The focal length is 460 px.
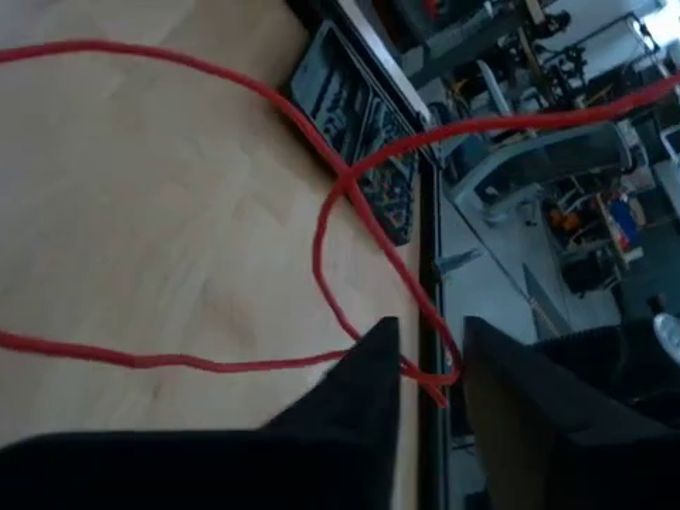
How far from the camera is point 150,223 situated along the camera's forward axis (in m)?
0.240

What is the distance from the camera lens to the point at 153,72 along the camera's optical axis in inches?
11.02

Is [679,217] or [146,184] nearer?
[146,184]

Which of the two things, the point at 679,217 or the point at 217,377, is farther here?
the point at 679,217

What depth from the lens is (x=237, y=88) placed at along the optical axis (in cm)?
33.9

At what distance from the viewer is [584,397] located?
0.206 feet

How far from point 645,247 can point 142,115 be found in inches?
206.54

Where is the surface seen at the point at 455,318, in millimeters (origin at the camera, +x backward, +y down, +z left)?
(-2503, 351, -644)

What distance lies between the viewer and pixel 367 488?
61 mm

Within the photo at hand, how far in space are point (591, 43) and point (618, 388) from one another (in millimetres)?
3887

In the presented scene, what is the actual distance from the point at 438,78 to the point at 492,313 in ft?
5.072

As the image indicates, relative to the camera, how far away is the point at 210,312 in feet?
0.818

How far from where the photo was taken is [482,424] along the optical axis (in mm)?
90

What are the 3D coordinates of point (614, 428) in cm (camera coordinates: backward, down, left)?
(-5.4, 2.2, -3.5)

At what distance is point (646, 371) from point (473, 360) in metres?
0.780

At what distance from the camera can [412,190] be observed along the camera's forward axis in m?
0.479

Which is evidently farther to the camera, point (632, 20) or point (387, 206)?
point (632, 20)

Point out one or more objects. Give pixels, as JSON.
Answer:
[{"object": "cord", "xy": [429, 380]}]
